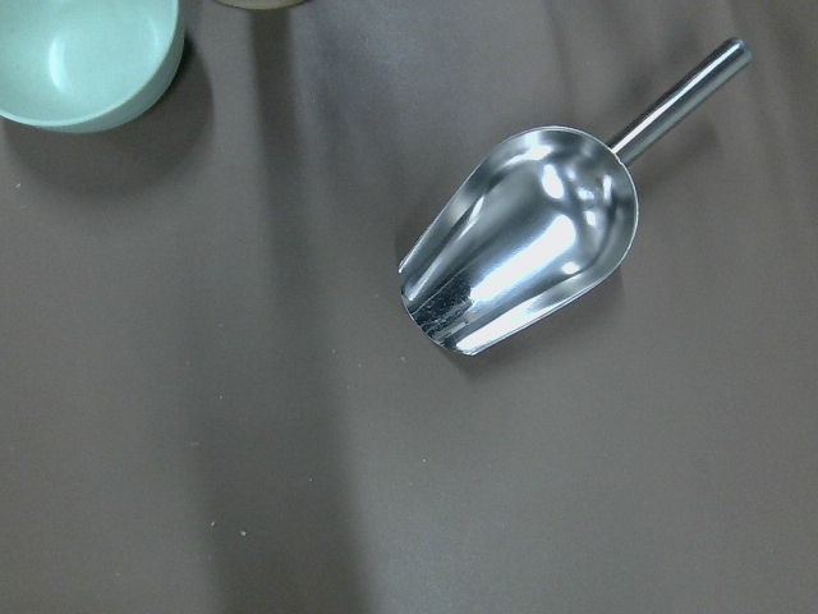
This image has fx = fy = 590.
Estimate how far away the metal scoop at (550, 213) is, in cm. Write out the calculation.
Actual size: about 21.5 cm
Edges: (428, 335), (697, 67)
Apparent size = sqrt((697 - 428)^2 + (335 - 67)^2) = 380 px
Distance = focal length * actual size / apparent size = 590 * 21.5 / 380 = 33.4 cm
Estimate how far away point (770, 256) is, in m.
0.37
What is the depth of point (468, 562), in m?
0.35
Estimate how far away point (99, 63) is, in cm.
37.9
